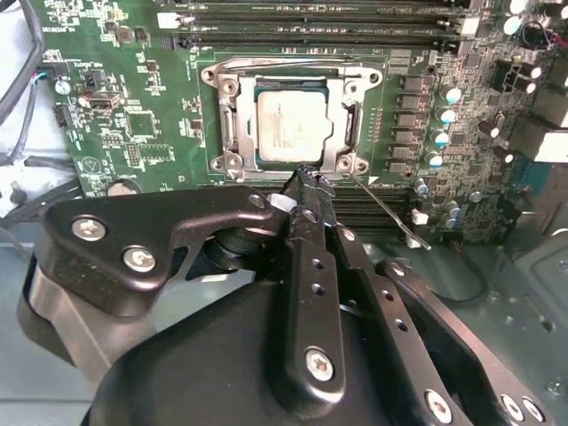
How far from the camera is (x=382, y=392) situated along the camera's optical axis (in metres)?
0.070

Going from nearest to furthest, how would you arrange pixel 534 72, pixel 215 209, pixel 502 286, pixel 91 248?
pixel 91 248
pixel 215 209
pixel 534 72
pixel 502 286

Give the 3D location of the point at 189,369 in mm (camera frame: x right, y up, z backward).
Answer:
(-15, -26, -58)

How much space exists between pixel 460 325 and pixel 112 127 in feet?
0.702

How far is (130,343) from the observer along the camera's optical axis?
64mm

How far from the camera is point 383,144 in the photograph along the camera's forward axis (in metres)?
0.221

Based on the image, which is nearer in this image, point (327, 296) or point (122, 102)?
point (327, 296)

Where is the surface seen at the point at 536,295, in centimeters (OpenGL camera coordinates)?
(14.0, -4.6, -19.2)

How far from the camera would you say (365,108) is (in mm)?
209

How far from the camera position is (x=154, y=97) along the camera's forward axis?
0.681ft

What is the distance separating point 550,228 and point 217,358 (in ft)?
0.768

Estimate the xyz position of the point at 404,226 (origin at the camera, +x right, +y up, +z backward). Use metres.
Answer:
(0.081, -0.010, -0.234)

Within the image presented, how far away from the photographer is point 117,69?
7.86 inches

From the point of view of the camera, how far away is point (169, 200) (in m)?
0.090

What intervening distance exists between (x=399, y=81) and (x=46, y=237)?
7.58 inches

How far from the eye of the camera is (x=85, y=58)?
0.644 ft

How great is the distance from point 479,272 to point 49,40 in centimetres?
29.3

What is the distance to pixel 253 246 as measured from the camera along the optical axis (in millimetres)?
109

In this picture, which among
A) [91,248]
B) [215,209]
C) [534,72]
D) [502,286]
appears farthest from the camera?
[502,286]

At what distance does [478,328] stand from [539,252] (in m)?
0.057

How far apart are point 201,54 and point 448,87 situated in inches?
5.54

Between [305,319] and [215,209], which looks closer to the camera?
[305,319]
